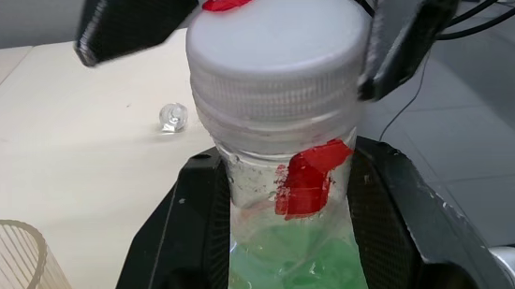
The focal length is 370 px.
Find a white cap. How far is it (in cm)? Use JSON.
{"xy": [275, 61], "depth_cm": 6.3}
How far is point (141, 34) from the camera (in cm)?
9.3
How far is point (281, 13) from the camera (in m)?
0.076
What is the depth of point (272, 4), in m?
0.081
